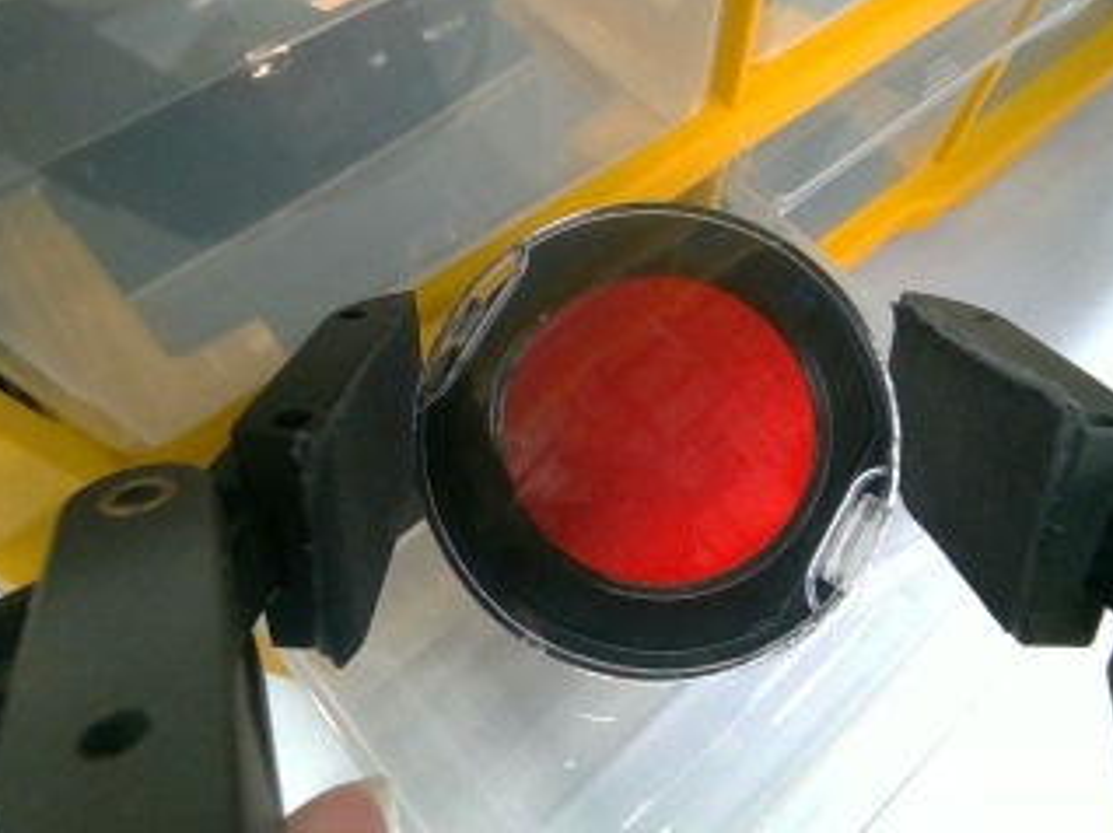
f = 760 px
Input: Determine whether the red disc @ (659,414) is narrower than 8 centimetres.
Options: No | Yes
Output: Yes
